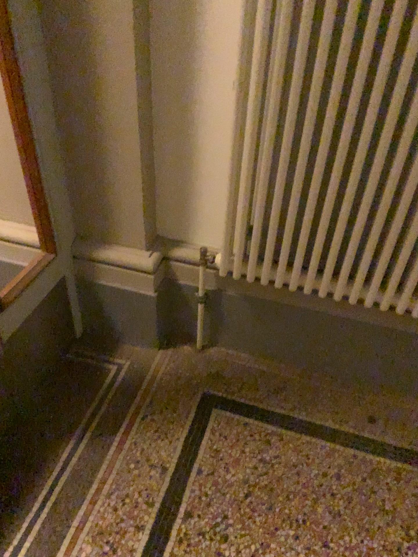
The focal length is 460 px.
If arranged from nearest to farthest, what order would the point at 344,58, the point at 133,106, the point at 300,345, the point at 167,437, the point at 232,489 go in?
the point at 344,58
the point at 133,106
the point at 232,489
the point at 167,437
the point at 300,345

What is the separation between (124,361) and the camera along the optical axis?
5.81 ft

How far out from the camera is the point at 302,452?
4.92 ft

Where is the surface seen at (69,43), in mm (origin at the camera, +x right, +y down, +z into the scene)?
(-363, -600, 1212)

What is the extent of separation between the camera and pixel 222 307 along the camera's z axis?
1685 millimetres

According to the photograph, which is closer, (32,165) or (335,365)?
(32,165)

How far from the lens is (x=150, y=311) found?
64.9 inches

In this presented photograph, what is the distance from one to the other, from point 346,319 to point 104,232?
86cm

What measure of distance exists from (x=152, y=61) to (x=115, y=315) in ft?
2.92

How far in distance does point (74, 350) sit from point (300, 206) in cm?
103

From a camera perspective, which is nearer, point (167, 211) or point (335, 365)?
point (167, 211)

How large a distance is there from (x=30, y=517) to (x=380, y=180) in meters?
1.34

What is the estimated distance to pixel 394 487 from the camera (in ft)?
4.68

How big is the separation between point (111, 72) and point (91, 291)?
0.78 meters

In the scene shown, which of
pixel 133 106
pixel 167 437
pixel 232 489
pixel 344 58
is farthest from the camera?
pixel 167 437

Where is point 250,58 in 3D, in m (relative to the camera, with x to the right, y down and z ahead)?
(0.10, -0.50, 1.09)

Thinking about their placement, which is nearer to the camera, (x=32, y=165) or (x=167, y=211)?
(x=32, y=165)

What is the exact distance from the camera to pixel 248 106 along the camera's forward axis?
117cm

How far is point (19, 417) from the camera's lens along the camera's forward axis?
1.47 m

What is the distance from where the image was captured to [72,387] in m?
1.66

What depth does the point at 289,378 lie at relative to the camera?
174cm

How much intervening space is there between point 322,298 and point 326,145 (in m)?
0.52

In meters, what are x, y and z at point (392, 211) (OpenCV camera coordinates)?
(0.50, -0.17, 1.26)
